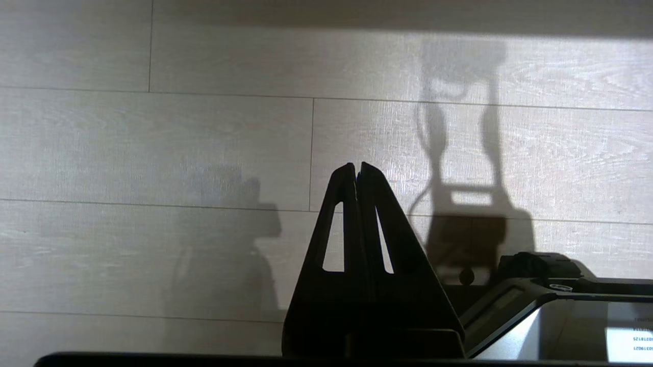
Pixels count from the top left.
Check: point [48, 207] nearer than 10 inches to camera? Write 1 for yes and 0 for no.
0
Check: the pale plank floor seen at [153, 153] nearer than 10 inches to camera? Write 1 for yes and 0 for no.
0
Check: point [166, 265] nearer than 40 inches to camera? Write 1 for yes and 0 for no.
1
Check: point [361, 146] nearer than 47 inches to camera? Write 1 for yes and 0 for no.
1
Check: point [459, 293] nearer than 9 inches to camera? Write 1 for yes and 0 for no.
0
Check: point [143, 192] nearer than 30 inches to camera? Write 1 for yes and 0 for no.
1
